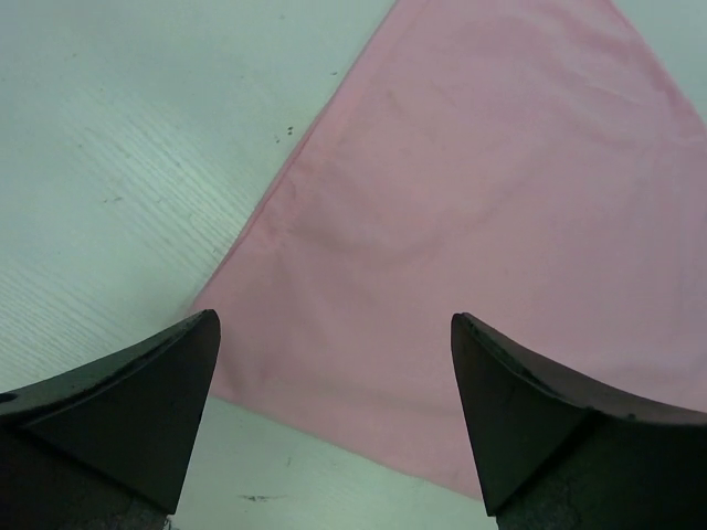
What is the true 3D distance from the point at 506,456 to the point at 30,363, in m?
0.239 m.

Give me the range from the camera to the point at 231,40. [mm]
260 mm.

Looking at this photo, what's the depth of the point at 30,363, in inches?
8.8 in.

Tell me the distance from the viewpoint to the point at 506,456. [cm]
9.7 cm.

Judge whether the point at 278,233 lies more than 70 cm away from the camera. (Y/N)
N.

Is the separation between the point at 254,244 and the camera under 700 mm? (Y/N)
Y.

